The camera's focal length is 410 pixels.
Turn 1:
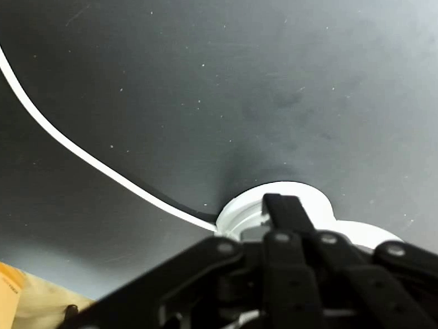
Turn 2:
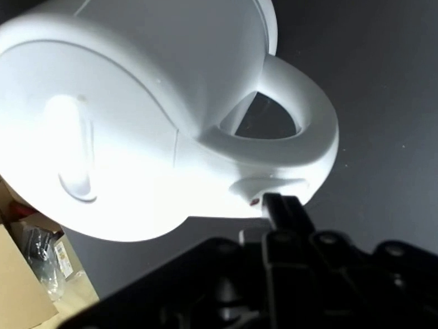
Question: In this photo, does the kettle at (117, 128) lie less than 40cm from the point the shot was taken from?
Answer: yes

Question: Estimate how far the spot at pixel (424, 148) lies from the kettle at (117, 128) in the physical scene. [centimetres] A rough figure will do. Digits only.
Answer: 27

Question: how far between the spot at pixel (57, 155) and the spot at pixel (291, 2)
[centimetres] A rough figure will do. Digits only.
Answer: 20

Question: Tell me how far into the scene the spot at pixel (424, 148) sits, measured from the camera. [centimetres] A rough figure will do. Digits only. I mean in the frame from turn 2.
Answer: 34

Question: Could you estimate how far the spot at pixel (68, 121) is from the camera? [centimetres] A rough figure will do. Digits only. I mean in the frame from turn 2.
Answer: 18

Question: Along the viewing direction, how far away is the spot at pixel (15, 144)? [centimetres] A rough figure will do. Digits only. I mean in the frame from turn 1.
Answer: 37

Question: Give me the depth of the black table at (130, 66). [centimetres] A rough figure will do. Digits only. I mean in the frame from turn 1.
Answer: 34

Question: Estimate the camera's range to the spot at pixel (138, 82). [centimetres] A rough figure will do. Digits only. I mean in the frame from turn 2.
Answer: 16

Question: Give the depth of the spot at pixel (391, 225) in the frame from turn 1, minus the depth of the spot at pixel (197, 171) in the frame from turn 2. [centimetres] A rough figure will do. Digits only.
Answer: 32

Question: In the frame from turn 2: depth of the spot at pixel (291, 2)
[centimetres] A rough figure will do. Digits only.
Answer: 30

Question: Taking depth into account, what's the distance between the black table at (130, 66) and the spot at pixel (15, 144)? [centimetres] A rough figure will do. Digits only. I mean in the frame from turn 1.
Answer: 13

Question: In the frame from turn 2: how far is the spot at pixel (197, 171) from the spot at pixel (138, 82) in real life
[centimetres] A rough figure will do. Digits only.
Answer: 5

